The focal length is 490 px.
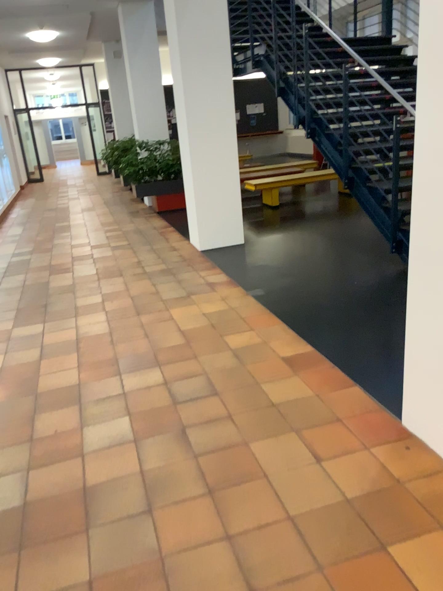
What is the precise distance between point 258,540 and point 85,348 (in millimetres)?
2144

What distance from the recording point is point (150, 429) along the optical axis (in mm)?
2514

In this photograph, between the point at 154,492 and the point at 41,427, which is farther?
the point at 41,427

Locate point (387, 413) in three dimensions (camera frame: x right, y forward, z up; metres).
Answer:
(0.85, 2.49, -0.63)

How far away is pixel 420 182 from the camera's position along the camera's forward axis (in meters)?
1.87

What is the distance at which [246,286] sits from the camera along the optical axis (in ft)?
14.9

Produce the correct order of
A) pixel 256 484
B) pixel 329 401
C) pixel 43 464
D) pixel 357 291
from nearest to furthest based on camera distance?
pixel 256 484
pixel 43 464
pixel 329 401
pixel 357 291

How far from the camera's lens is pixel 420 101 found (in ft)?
6.08

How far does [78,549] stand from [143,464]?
0.50 metres

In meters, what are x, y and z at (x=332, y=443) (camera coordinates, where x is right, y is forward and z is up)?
(0.53, 2.30, -0.72)

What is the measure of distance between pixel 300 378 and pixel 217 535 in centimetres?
121

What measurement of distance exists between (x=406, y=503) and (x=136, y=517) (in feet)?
3.50

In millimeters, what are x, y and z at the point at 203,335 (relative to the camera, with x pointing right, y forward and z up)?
(-128, 3594, -336)

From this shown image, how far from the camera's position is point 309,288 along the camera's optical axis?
4309 millimetres

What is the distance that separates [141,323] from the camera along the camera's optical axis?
12.9 feet

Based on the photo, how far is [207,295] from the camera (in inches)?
173

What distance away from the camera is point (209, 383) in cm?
290

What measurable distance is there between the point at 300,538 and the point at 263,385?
110 cm

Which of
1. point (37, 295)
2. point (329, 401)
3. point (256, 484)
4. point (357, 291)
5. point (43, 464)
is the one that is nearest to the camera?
point (256, 484)

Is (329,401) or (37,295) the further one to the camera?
(37,295)

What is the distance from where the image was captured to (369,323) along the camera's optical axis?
11.5 ft

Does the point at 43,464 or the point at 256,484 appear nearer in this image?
the point at 256,484

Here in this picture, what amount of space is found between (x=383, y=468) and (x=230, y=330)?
171cm
